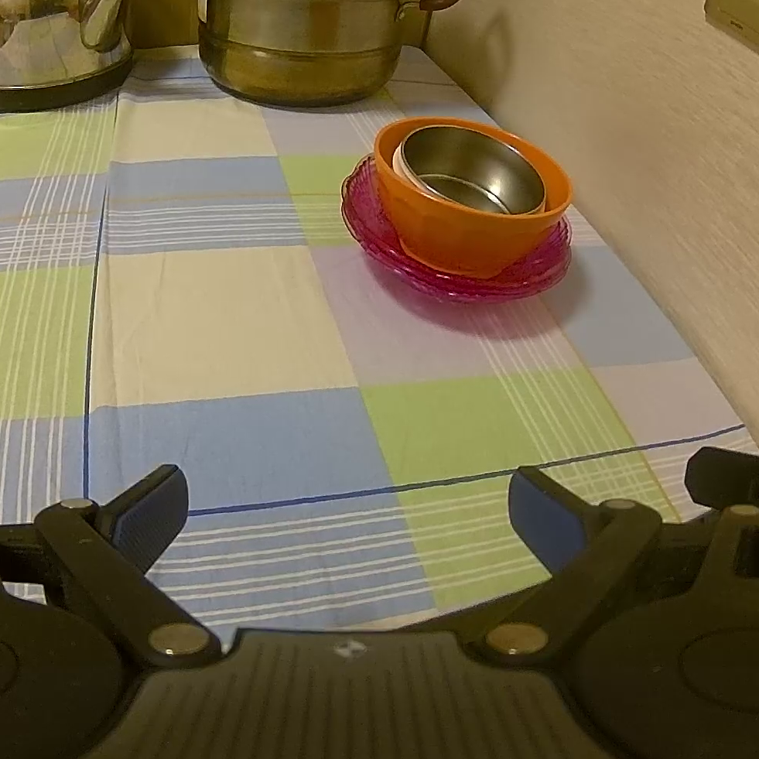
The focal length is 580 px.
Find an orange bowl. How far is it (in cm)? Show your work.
Pixel: (460, 240)
Opposite edges: (378, 181), (559, 217)
Span in the image = √((559 − 378)² + (217 − 181)²) = 185 px
True span ≈ 12.6 cm
Distance from the camera = focal length × true span / span in the image = 580 × 12.6 / 185 = 39.5 cm
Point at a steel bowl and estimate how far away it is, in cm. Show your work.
Pixel: (464, 166)
Opposite edges: (402, 141), (545, 197)
Span in the image = √((545 − 402)² + (197 − 141)²) = 154 px
True span ≈ 11.7 cm
Distance from the camera = focal length × true span / span in the image = 580 × 11.7 / 154 = 44.1 cm
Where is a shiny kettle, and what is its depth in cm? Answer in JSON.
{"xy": [43, 2], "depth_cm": 51.3}
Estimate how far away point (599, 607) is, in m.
0.066
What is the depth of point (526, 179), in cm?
42.8
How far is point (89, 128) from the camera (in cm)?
56.8
